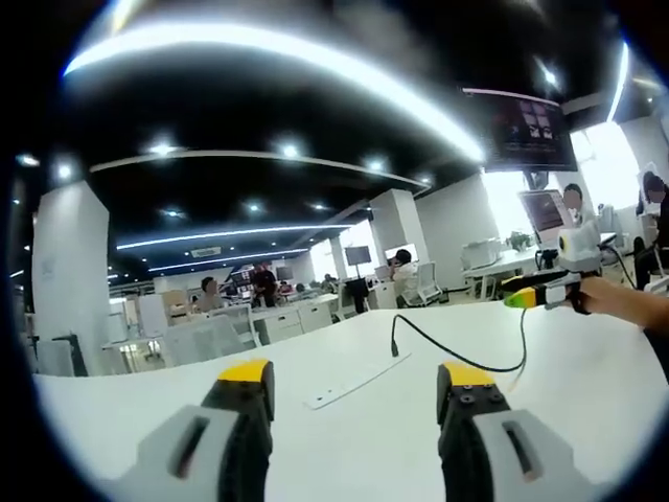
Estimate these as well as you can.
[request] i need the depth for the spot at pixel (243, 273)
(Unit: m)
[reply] 4.579
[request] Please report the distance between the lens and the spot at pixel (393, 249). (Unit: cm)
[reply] 430.8
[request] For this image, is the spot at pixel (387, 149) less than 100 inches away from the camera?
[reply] No
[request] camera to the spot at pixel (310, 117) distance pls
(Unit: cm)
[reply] 226.5
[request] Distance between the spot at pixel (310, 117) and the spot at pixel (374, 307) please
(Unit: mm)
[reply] 2679
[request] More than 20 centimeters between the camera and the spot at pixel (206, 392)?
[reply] Yes
